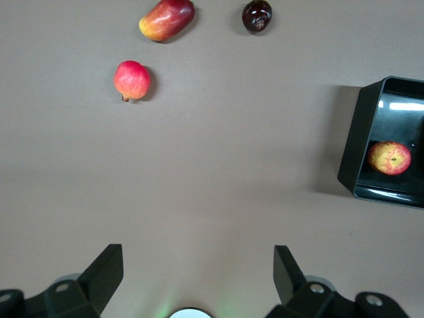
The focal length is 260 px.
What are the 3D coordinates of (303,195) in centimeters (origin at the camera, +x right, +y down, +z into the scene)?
(22.0, 8.1, 62.8)

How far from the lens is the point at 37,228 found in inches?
27.15

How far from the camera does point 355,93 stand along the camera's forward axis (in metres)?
0.58

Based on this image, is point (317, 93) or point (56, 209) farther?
point (56, 209)

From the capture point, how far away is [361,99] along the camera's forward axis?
0.56 metres

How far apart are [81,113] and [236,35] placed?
410mm

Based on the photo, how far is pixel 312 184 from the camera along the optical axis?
0.62m

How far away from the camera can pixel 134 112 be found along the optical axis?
2.014 ft

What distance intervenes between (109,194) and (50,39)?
389 millimetres

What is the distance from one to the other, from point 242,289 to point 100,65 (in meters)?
0.67

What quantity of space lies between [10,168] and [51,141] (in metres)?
0.14

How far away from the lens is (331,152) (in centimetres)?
60.5

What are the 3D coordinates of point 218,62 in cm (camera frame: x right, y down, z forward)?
(1.1, -22.6, 57.9)

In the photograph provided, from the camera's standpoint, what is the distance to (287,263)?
127mm

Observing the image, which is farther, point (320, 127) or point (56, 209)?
point (56, 209)

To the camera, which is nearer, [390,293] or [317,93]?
[317,93]

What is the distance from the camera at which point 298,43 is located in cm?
56.3
